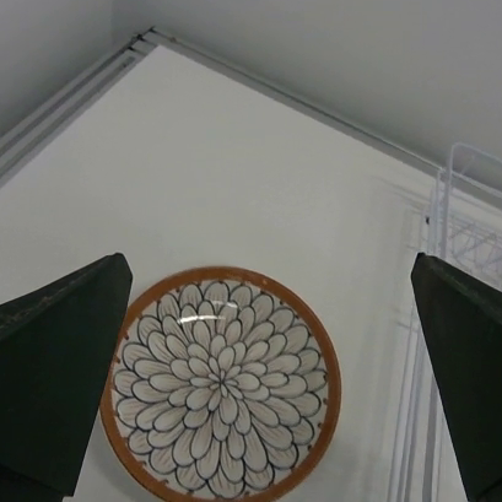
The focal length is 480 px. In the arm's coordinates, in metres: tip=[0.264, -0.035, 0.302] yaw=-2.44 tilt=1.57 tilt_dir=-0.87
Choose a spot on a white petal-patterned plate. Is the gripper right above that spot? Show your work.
White petal-patterned plate: at (223, 392)
Spot straight below the gripper: (163, 469)
Offset right in the image ≈ 0.043 m
Offset up in the image ≈ 0.065 m
Image right, in the arm's axes = (cos(yaw), sin(yaw)) = (cos(-2.44), sin(-2.44)) = (-0.764, -0.645)
Image up, in the arm's axes = (-sin(yaw), cos(yaw)) = (0.645, -0.764)
Move = offset right × image right + offset up × image up = 0.043 × (-0.764, -0.645) + 0.065 × (0.645, -0.764) = (0.009, -0.077) m
Goal = tip + move = (0.264, -0.035) + (0.009, -0.077) = (0.273, -0.112) m
Distance to move = √(0.009² + (-0.077)²) = 0.078 m
Lined up (within 0.02 m)? 0.078 ≥ 0.02, so no
